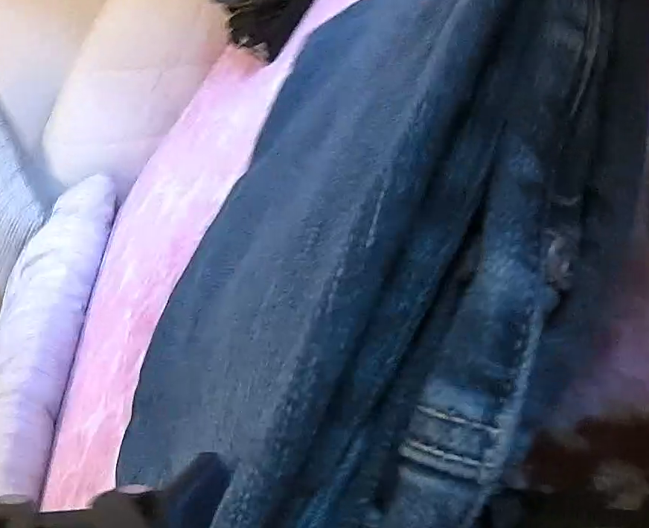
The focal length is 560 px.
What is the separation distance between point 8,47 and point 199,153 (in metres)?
0.83

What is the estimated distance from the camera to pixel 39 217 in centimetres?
115.5

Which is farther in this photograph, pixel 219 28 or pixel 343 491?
pixel 219 28

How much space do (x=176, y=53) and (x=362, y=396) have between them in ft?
3.61

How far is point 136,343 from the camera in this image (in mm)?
635

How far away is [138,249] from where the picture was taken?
33.40 inches

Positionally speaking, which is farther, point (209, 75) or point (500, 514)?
point (209, 75)

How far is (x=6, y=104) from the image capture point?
4.113 feet

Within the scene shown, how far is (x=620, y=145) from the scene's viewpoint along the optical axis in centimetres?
10.6

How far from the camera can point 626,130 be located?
0.349ft

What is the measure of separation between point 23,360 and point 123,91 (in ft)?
1.98

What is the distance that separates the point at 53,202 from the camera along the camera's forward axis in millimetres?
1193

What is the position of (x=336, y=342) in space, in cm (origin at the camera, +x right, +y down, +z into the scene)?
(0.2, 1.5, 10.3)

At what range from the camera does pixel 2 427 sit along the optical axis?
0.78 meters

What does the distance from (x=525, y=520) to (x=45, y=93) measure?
4.842 ft

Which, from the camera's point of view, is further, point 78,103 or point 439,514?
point 78,103

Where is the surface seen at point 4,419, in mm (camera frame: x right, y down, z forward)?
(-542, 243, 788)

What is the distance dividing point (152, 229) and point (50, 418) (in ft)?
1.27

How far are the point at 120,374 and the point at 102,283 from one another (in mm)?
406

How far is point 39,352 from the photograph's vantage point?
2.914 ft

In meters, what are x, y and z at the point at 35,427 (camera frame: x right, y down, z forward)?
(-0.499, 0.263, 0.820)
